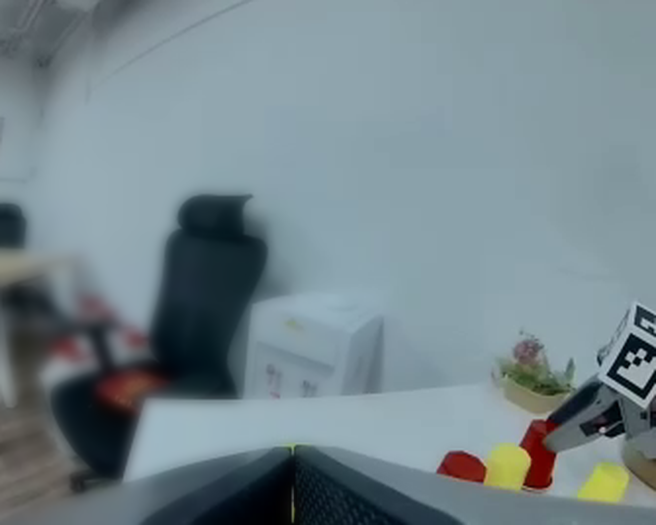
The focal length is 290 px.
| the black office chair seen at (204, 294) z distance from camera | 979 mm. |
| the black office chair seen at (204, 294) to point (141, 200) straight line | 953 mm. |
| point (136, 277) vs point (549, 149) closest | Point (549, 149). |
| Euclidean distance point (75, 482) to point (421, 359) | 1351 mm. |
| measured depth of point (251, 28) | 1160 mm. |
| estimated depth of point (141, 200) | 1508 mm. |
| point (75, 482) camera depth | 690 mm. |
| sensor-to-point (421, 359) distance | 879 mm. |
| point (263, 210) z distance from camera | 1133 mm. |
